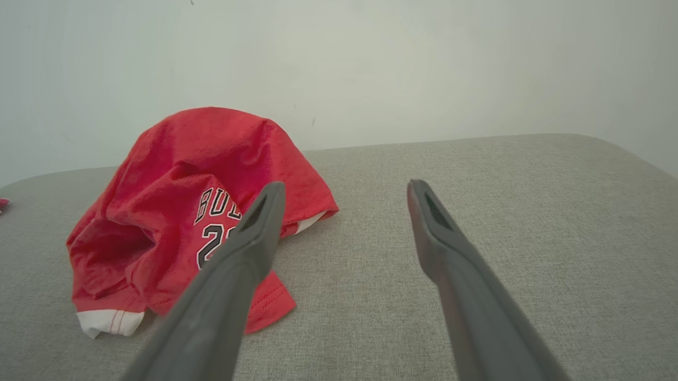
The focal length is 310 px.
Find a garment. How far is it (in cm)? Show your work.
Position in the image: (197, 169)
Endpoints: (74, 270), (291, 141)
Span in pixels = √((291 − 74)² + (270 − 141)²) = 252 px
True span ≈ 19.4 cm
Depth = focal length × true span ÷ span in pixels = 310 × 19.4 ÷ 252 = 23.9 cm
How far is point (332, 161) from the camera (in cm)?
42.7
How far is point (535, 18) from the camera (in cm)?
52.9
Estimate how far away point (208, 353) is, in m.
0.058
